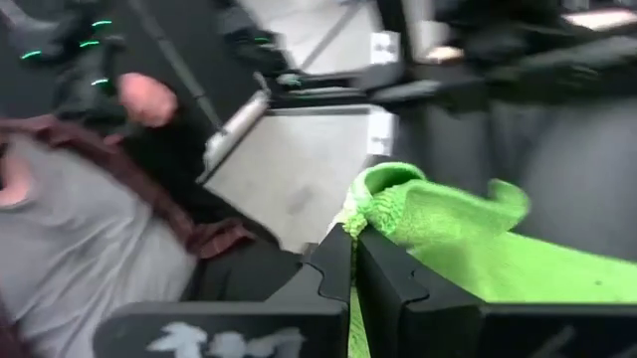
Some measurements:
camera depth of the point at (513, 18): 16.8 cm
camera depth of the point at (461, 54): 18.0 cm
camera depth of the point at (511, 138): 33.3 cm
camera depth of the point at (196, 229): 79.4 cm
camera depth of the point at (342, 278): 6.7 cm
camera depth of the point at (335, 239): 9.0 cm
